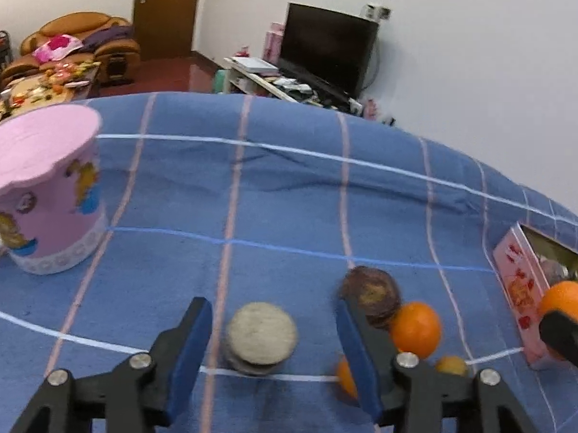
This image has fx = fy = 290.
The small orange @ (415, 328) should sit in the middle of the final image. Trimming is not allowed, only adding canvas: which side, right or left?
right

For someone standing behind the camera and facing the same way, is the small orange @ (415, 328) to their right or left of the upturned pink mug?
right

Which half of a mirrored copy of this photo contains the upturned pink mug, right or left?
right

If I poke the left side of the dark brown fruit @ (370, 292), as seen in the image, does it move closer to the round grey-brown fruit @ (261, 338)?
no

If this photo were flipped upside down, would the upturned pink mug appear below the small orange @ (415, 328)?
yes

